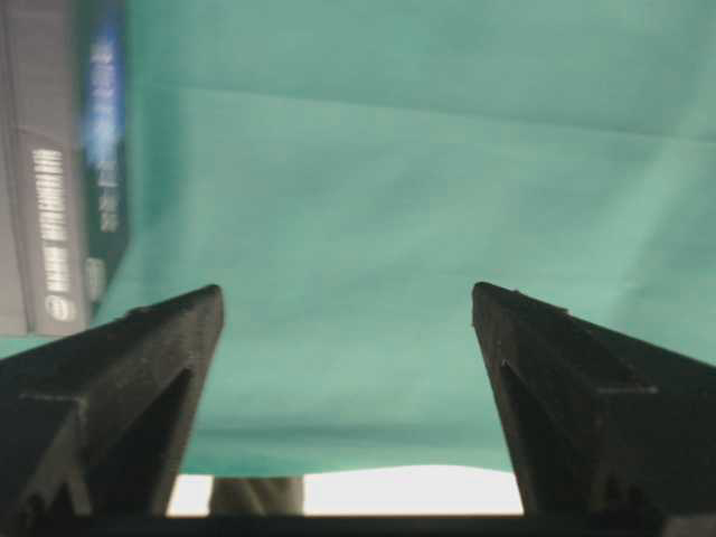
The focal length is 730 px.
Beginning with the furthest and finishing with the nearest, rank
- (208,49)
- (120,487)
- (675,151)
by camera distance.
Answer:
(675,151)
(208,49)
(120,487)

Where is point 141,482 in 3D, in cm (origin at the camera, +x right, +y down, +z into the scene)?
(-3.5, 3.3, 11.8)

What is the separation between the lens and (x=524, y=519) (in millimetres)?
80

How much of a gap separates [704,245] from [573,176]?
0.087m

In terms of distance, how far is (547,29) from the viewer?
338 millimetres

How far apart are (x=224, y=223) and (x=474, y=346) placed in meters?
0.158

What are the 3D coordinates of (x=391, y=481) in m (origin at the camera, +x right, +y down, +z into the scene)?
(0.024, 0.129, 0.461)

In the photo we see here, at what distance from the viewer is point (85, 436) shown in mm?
89

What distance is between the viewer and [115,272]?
0.341 metres

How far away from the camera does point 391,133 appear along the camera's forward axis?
358 millimetres

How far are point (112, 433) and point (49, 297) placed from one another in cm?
21.3

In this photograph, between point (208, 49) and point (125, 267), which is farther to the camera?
point (125, 267)

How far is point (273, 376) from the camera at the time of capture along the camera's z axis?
1.385 feet

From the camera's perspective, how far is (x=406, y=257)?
390 millimetres

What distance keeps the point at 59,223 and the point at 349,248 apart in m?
0.155

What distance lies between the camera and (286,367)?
42.0 centimetres

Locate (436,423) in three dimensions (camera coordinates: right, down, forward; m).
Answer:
(0.051, 0.089, 0.444)

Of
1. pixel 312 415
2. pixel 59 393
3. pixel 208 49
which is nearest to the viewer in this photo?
pixel 59 393

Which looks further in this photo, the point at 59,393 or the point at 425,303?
the point at 425,303

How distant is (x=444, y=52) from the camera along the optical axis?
0.341 meters

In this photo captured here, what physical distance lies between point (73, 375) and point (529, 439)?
7.5 centimetres

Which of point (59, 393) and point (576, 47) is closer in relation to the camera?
point (59, 393)

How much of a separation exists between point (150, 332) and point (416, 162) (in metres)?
0.267
